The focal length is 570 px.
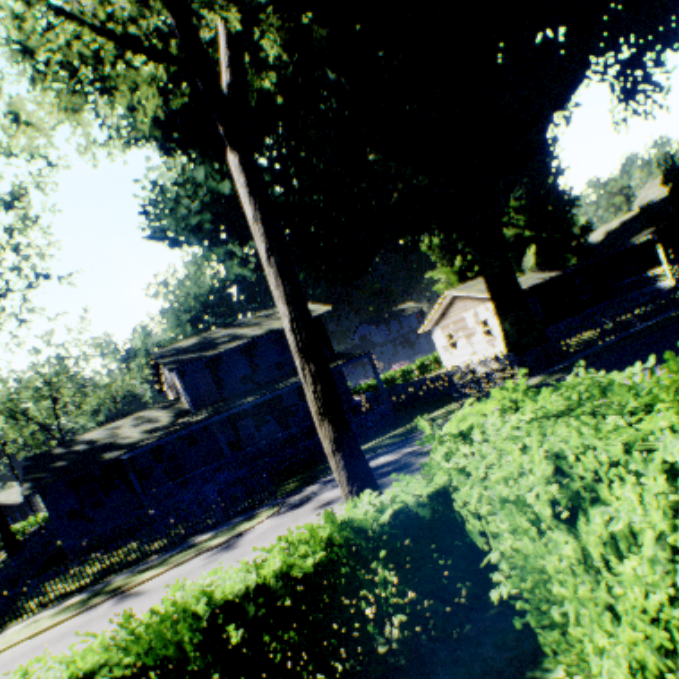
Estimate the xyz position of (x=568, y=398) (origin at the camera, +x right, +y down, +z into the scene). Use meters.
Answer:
(2.24, 0.63, 5.73)

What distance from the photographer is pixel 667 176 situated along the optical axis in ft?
105

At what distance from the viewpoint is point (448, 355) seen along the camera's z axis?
51.2 metres

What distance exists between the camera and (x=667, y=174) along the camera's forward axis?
32.0 metres

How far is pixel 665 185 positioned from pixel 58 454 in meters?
37.6

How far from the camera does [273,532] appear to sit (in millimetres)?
18213

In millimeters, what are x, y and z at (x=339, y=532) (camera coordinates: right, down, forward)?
(-10, 2595, 7282)

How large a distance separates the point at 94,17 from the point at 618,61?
3414 centimetres

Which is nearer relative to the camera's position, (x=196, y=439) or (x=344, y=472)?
(x=344, y=472)

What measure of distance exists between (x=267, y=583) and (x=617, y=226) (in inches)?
1974

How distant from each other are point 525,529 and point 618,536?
1.56 meters

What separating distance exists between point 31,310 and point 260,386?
20414 mm

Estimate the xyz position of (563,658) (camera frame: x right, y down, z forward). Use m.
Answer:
(2.32, 3.32, 5.57)

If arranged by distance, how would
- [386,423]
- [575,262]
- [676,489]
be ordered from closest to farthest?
[676,489] → [386,423] → [575,262]

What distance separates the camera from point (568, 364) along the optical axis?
1130 inches

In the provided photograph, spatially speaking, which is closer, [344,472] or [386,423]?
[344,472]

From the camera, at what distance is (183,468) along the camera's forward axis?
3429 cm

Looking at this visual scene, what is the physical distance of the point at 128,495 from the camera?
107ft

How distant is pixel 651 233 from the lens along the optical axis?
4249 centimetres

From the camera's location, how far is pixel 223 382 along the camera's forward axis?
36.0 metres

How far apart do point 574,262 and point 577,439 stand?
4327cm

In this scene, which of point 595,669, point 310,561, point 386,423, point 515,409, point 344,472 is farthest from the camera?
point 386,423

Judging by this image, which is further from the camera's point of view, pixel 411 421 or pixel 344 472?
pixel 411 421
